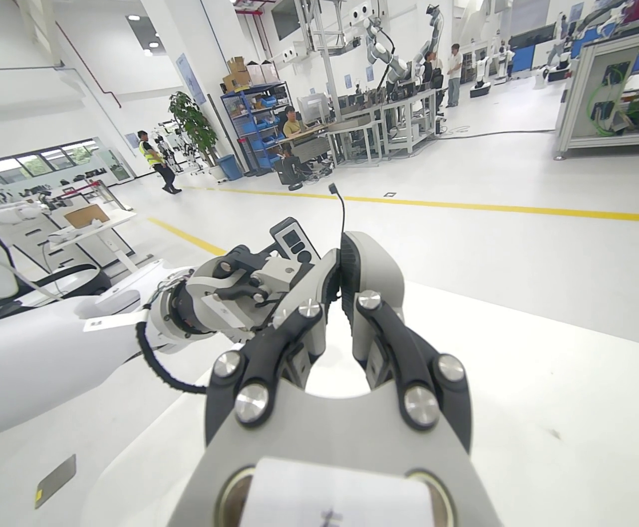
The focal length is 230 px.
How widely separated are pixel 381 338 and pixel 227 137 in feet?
18.748

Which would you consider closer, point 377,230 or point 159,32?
point 377,230

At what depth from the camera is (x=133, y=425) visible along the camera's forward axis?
1173 mm

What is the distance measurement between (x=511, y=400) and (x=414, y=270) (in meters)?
1.267

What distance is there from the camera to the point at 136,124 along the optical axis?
5507 millimetres

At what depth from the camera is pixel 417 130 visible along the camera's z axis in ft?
12.037

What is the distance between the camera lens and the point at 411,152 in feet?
11.668

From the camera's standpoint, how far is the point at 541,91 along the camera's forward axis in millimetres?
4433

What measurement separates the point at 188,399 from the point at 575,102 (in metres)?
3.355

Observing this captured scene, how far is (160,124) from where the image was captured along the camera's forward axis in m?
5.649

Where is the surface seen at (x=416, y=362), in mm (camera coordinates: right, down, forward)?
(23, 35, 67)

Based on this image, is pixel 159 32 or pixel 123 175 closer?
pixel 159 32

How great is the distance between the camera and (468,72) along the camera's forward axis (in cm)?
537.5

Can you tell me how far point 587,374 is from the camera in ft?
1.016

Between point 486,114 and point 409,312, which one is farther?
point 486,114

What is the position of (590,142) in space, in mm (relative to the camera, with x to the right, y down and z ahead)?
(2374, -977, 2090)

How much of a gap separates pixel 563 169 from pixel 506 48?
16.138ft
